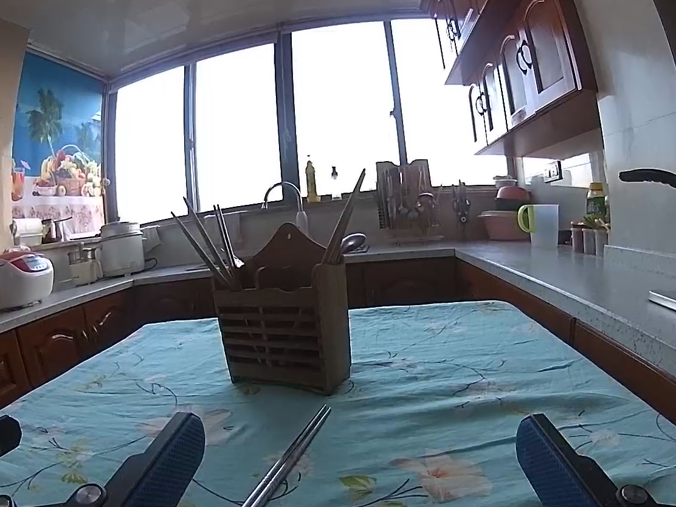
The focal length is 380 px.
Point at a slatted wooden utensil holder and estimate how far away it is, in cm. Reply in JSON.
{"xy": [284, 329], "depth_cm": 39.8}
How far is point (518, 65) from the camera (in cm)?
101.0
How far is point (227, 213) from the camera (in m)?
2.112
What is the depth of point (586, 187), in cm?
122.2
